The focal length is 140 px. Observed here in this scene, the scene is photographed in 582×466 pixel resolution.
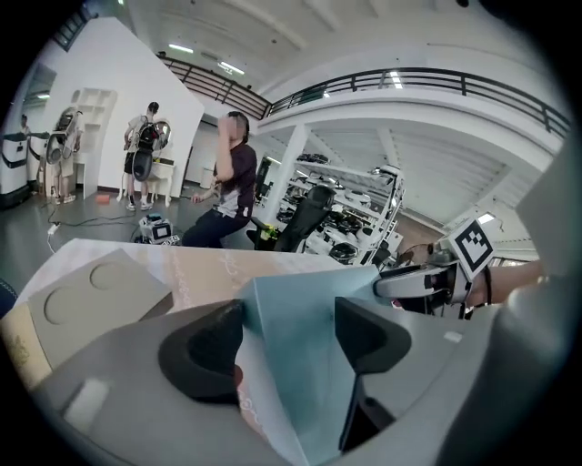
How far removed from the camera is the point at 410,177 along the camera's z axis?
273.5cm

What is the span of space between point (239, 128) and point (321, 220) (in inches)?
40.47

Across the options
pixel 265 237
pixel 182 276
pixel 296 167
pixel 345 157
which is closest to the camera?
pixel 182 276

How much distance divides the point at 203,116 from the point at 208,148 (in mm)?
1122

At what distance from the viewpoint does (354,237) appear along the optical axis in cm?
161.6

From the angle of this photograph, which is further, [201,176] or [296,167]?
[201,176]

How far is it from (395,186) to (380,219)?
40.9 centimetres

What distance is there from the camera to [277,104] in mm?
3504

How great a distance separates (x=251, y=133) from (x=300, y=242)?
14.661 ft

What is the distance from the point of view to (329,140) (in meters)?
3.121

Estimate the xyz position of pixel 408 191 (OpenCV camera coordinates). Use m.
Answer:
(3.855, -1.309, 3.569)

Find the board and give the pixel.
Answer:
[300,347]

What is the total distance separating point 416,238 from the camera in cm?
472.8

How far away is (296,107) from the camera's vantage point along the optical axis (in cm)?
232.9

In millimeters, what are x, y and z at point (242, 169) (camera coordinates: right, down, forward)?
(-296, -382, 778)

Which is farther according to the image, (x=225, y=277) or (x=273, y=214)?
(x=273, y=214)

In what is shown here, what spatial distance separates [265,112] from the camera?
374.4 cm

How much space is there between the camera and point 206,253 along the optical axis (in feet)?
1.308
